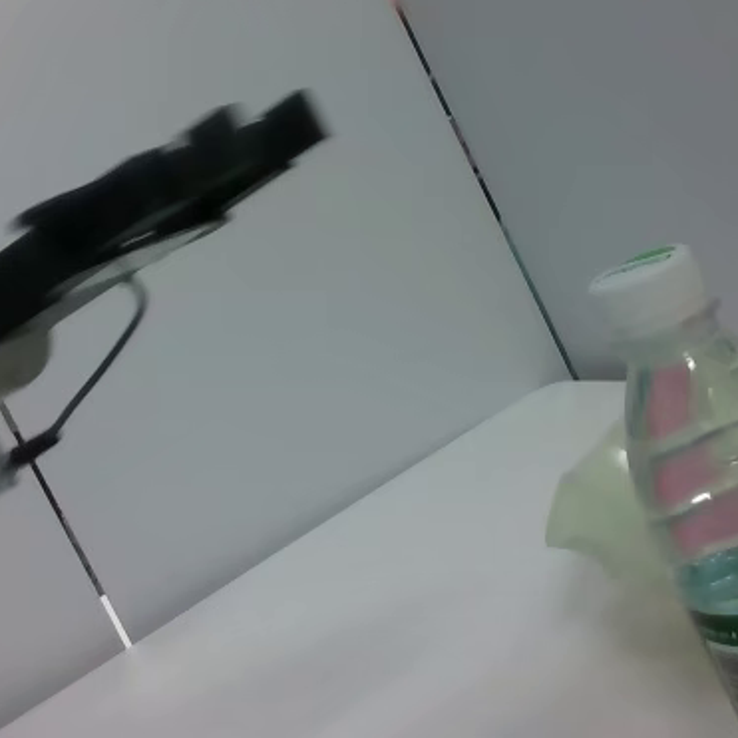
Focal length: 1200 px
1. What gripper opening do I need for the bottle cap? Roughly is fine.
I'd estimate 0.03 m.
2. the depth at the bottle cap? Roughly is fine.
It's roughly 0.34 m from the lens.
